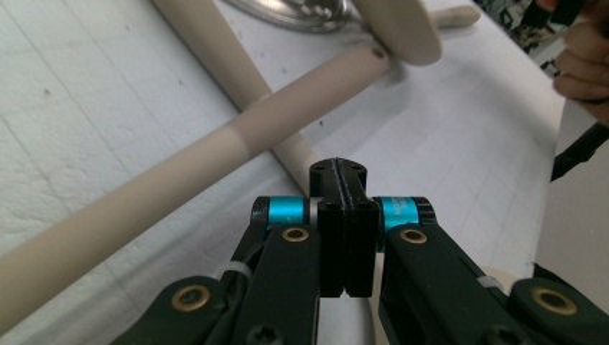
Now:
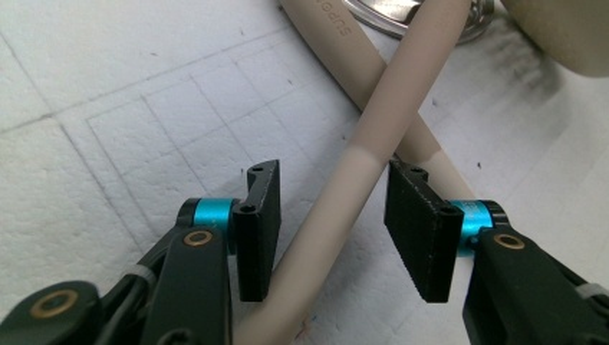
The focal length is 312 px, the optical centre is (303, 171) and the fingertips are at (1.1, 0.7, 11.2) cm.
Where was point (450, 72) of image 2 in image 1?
[304, 51]
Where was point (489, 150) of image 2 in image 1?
[333, 114]
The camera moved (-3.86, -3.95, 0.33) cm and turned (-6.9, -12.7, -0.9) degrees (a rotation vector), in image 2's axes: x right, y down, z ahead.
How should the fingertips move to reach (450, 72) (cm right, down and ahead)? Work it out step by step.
Same point in image 1: (304, 51)
Lens distortion: small
With the camera's turn undone = (304, 51) rotated by (6.9, 12.7, 0.9) degrees = (379, 2)
Shift in x = 379 − 450 = -71 px
Pixels from centre = 379 − 303 = 76 px
Depth = (focal length × move right − pixels from centre × move ahead) ÷ shift = (312 × (-3.86) − 76 × 0.33) ÷ (-71) = (-1204.32 − 25.08) ÷ (-71) = -1229.4 ÷ (-71) = 17.3 cm
Right of the camera = (x − centre x) × depth ÷ focal length = (450 − 303) × 17.3 ÷ 312 = 8.2 cm
Down from the camera = (y − centre y) × depth ÷ focal length = (72 − 171) × 17.3 ÷ 312 = -5.5 cm
From the fingertips = (right, down, depth) − fingertips = (8.2, -5.5, 17.3) − (1.1, 0.7, 11.2) = (7.1, -6.2, 6.1) cm
Between the fingers? no
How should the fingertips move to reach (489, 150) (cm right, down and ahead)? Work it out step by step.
Same point in image 1: (333, 114)
Lens distortion: small
With the camera's turn undone = (333, 114) rotated by (6.9, 12.7, 0.9) degrees = (409, 71)
Shift in x = 409 − 489 = -80 px
Pixels from centre = 409 − 303 = 106 px
Depth = (focal length × move right − pixels from centre × move ahead) ÷ shift = (312 × (-3.86) − 106 × 0.33) ÷ (-80) = (-1204.32 − 34.98) ÷ (-80) = -1239.3 ÷ (-80) = 15.5 cm
Right of the camera = (x − centre x) × depth ÷ focal length = (489 − 303) × 15.5 ÷ 312 = 9.2 cm
Down from the camera = (y − centre y) × depth ÷ focal length = (150 − 171) × 15.5 ÷ 312 = -1.0 cm
From the fingertips = (right, down, depth) − fingertips = (9.2, -1.0, 15.5) − (1.1, 0.7, 11.2) = (8.1, -1.7, 4.3) cm
Between the fingers? no
